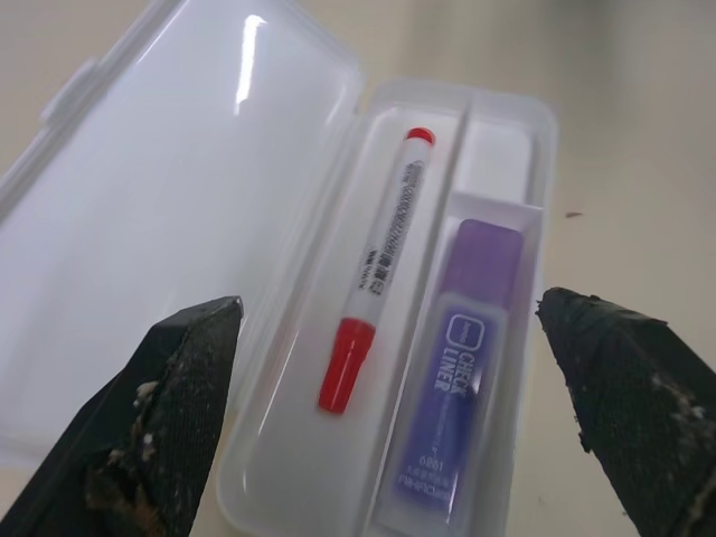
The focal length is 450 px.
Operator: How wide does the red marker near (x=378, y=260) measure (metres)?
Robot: Approx. 0.014 metres
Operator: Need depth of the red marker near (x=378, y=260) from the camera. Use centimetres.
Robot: Approx. 18.2 centimetres
